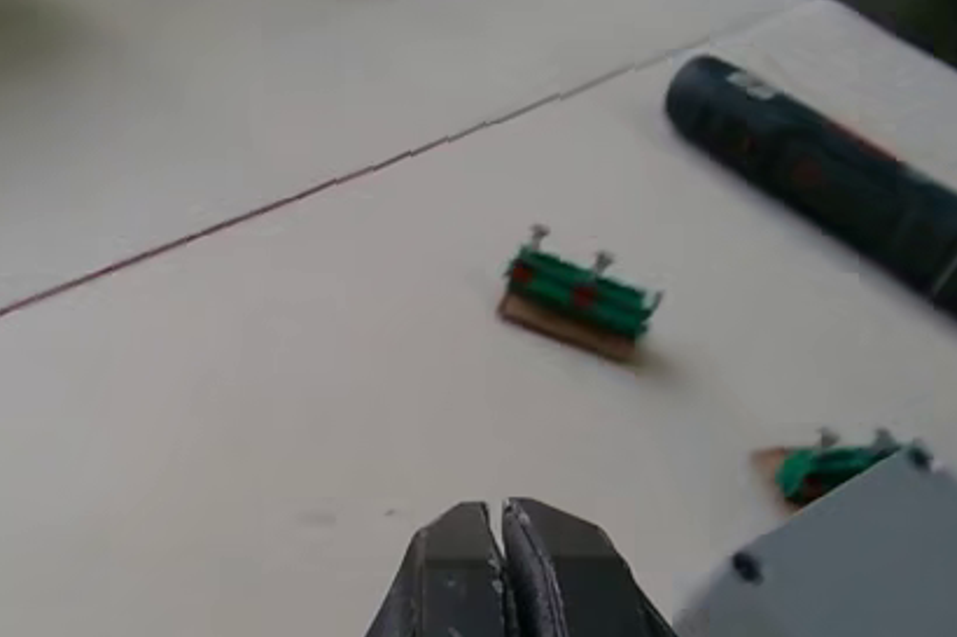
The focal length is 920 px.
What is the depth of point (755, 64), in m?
0.492
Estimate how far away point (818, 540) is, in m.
0.182
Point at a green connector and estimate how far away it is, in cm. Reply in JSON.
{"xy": [601, 302], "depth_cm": 29.4}
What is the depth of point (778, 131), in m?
0.381
